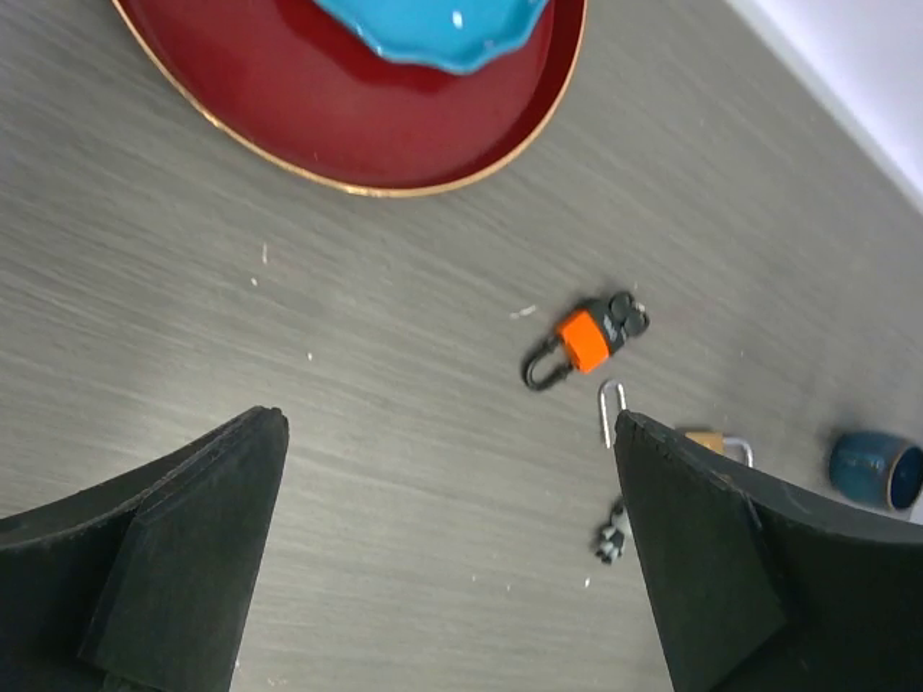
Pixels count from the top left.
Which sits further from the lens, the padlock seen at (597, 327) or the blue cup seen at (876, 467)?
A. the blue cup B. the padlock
A
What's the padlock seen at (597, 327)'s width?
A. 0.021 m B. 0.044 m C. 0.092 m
B
